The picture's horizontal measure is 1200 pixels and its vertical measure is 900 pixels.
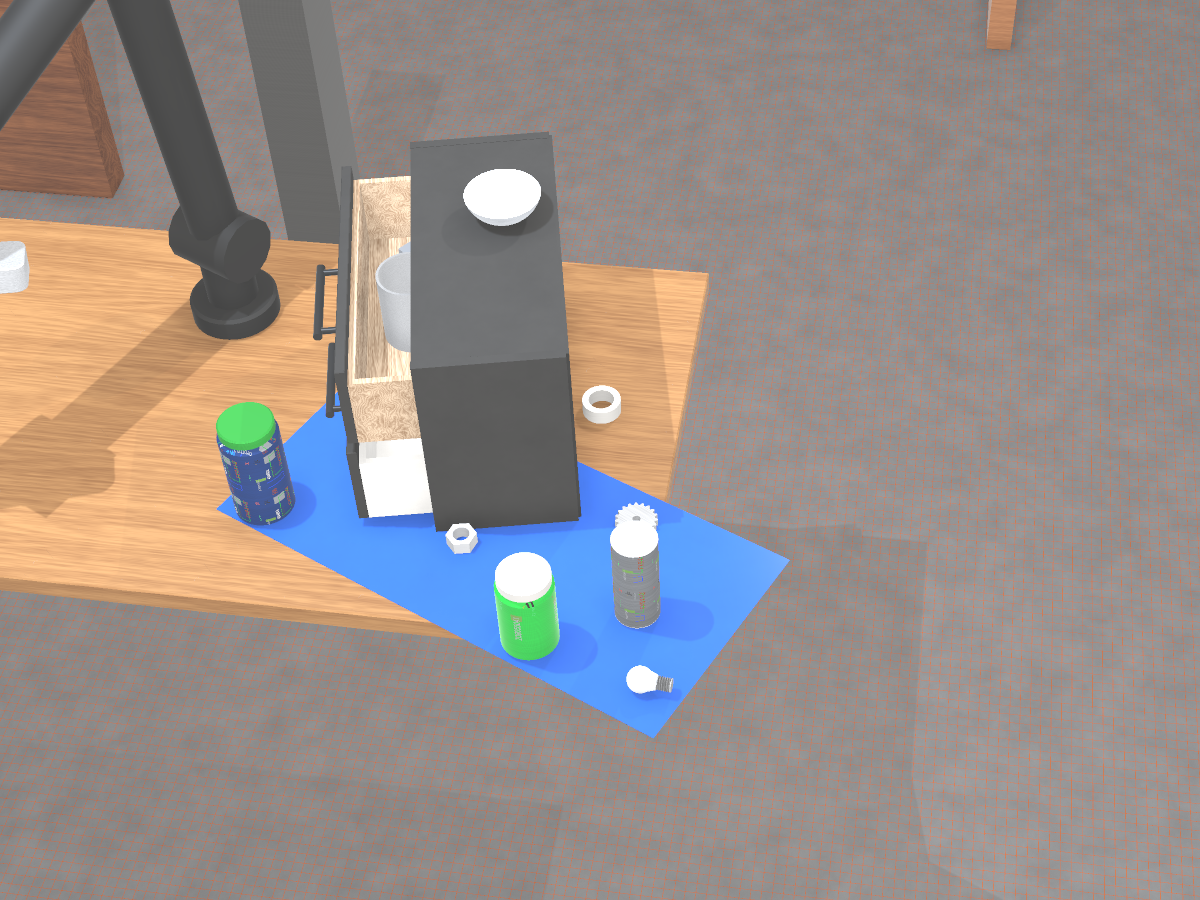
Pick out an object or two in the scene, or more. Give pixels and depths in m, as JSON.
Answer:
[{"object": "bulb", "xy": [647, 680], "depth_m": 2.164}]

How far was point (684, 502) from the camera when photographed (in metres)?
3.424

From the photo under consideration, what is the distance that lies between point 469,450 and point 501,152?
0.395 meters

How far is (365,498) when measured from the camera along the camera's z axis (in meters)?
2.336

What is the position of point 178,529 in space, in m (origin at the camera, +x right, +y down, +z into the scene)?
(-0.508, 0.096, 2.378)

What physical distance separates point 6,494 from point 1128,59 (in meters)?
2.744

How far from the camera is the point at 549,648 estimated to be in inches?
87.10

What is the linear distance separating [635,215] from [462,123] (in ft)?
1.583

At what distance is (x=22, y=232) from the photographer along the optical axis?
9.086 feet

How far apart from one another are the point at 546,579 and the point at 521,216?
436 millimetres

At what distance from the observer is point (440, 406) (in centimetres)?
220.2

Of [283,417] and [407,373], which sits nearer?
[407,373]

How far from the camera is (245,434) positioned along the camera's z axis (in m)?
2.275

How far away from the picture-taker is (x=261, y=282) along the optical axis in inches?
103.29

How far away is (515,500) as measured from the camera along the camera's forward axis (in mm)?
2325

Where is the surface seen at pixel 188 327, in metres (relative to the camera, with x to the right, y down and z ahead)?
(-0.547, -0.163, 2.621)

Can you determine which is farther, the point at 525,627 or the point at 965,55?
the point at 965,55

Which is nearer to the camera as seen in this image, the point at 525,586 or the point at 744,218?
the point at 525,586
